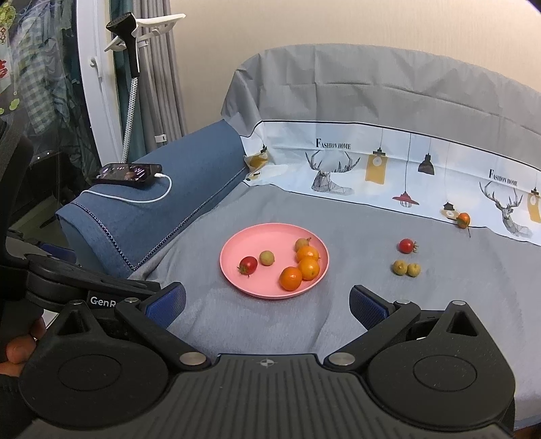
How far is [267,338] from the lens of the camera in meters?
0.34

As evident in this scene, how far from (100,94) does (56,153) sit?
2.517 ft

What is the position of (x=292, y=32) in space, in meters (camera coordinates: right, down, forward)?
(0.092, -0.721, 0.736)

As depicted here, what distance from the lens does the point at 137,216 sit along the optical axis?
0.41 meters

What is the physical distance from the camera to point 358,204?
0.63 metres

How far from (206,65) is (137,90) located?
35.4 centimetres

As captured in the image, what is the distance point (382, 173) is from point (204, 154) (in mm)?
519

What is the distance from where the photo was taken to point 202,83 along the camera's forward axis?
3.296 ft

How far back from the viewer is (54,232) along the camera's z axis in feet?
4.56

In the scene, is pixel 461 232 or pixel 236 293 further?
pixel 461 232

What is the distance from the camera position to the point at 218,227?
0.56 meters

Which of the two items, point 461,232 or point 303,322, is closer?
point 303,322

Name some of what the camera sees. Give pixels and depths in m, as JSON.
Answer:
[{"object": "cherry tomato", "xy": [406, 245], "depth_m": 0.458}, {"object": "pink plate", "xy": [233, 249], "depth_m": 0.486}]

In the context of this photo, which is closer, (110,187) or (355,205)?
(110,187)

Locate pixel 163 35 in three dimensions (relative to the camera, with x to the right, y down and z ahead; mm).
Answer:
(-470, -861, 827)

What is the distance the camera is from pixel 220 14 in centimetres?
77.7

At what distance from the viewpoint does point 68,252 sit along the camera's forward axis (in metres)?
0.17

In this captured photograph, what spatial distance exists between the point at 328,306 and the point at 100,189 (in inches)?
18.33
